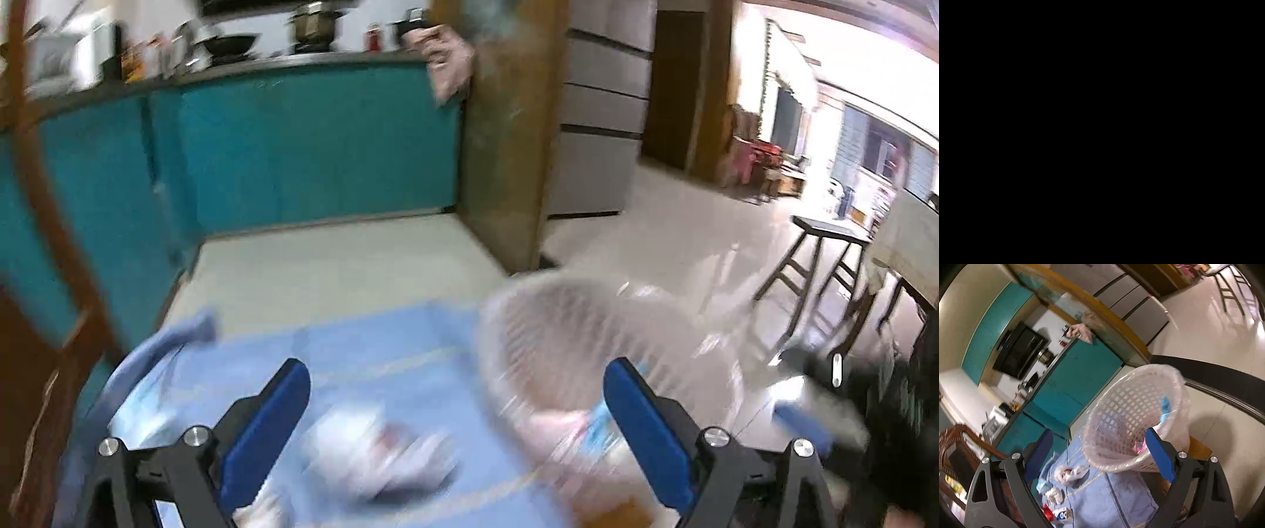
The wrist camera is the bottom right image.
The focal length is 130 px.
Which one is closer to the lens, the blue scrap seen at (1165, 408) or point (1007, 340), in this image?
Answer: the blue scrap seen at (1165, 408)
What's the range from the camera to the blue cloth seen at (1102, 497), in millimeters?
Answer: ~202 millimeters
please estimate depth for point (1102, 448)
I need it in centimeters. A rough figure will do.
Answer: ~32 centimeters
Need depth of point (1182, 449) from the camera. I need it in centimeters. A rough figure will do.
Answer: ~24 centimeters
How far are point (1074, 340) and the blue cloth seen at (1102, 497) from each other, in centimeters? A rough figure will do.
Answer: ~163 centimeters
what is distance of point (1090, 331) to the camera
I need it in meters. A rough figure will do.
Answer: ~1.50 meters
